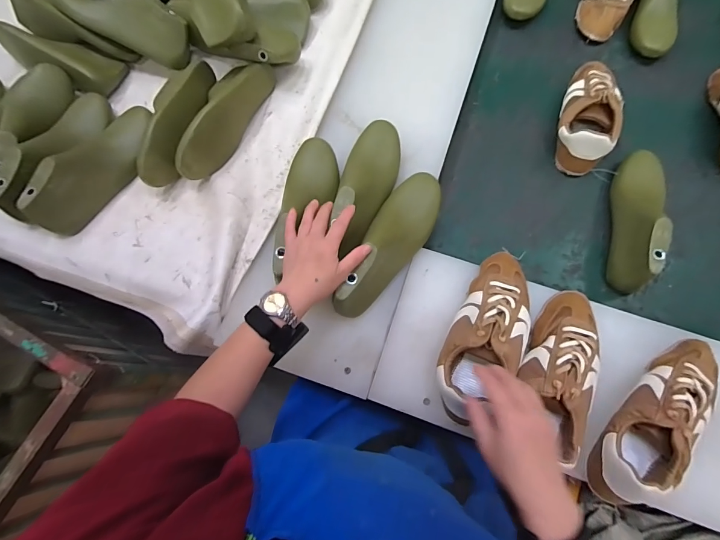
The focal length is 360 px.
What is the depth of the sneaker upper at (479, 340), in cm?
48.1
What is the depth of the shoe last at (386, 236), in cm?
53.6
